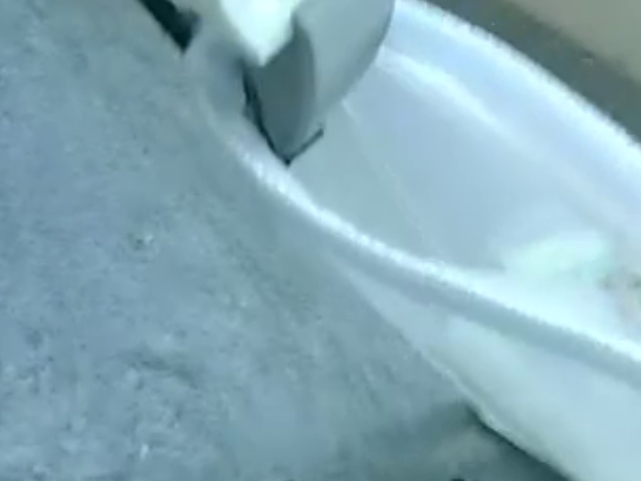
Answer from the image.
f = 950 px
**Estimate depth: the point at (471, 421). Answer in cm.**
34.0 centimeters

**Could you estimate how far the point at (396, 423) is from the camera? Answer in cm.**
33.6 centimeters

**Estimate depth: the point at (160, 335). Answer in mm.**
362 millimeters

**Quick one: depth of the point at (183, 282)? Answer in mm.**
388 millimeters

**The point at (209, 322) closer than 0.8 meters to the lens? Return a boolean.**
True

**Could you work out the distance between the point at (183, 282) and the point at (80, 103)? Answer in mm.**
145 millimeters

